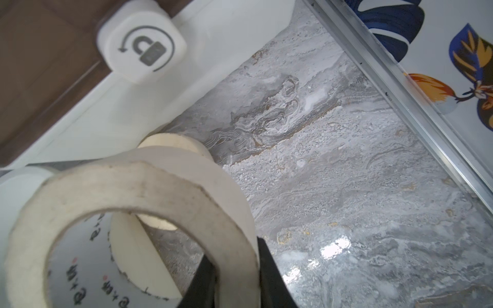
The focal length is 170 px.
Along the optical axis, point [232, 103] is offset behind the held roll at [139, 191] by 18.5 cm.
The distance from the camera to point [41, 30] is 9.2 cm.
Of point [266, 59] and point [115, 75], the camera is closer to point [115, 75].
